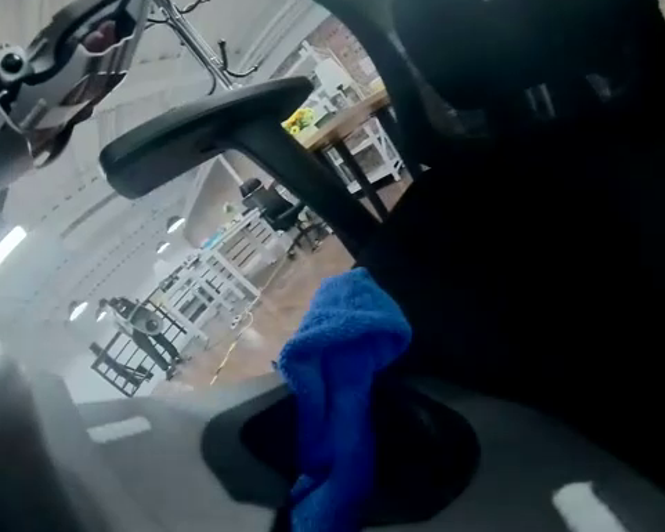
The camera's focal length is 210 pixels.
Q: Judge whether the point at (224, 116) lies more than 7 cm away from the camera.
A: yes
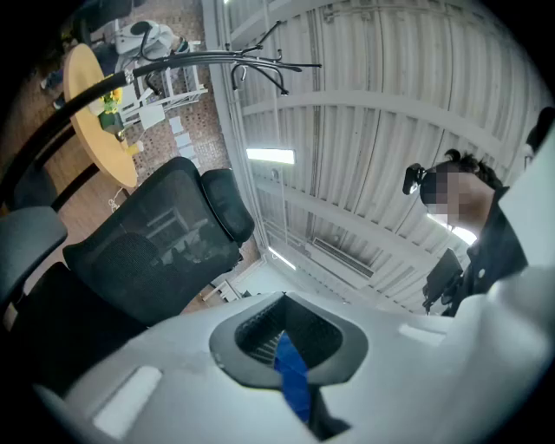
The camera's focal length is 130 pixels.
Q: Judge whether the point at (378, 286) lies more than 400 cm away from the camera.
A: no
